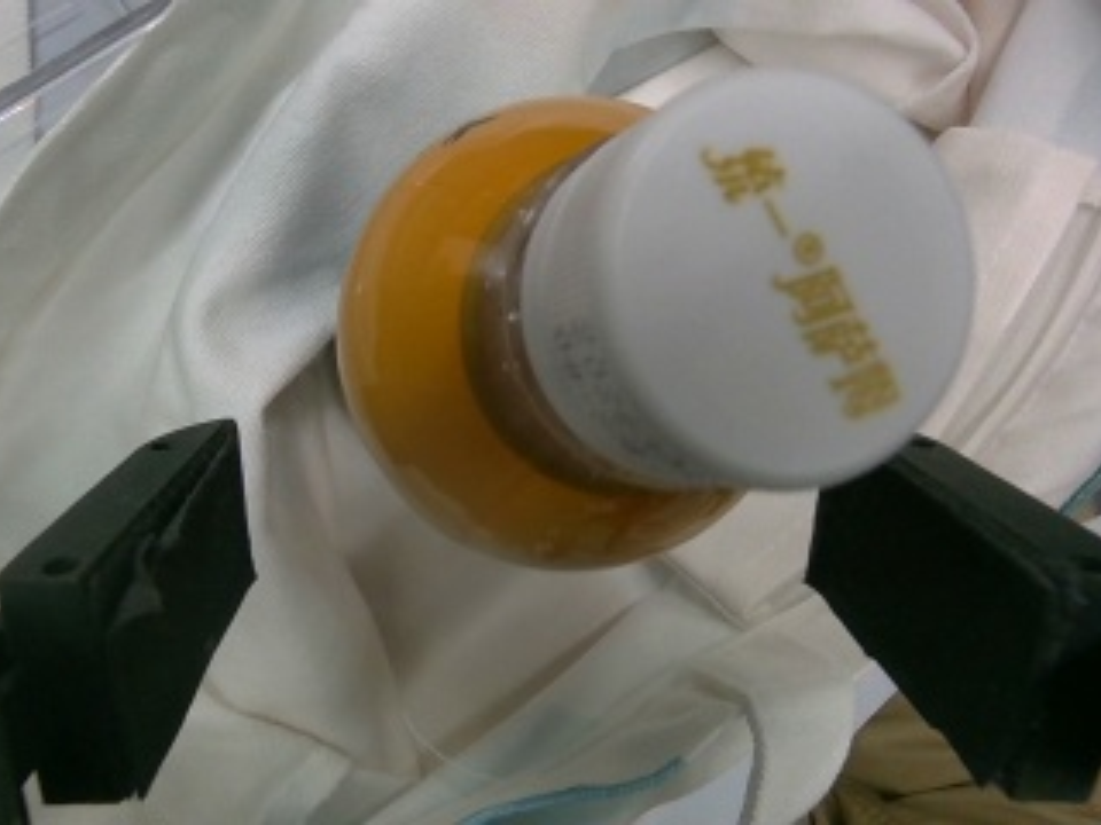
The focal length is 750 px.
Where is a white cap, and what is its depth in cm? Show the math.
Pixel: (748, 297)
Edges: (746, 73), (746, 486)
Size in the image = 486 - 73 = 413 px
Physical size ≈ 2.6 cm
Depth = focal length * physical size / size in the image = 750 * 2.6 / 413 = 4.7 cm
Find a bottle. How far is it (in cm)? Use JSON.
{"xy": [658, 297], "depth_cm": 5.0}
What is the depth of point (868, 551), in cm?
8.6
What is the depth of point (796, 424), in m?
0.05
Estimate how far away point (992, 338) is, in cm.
19.1
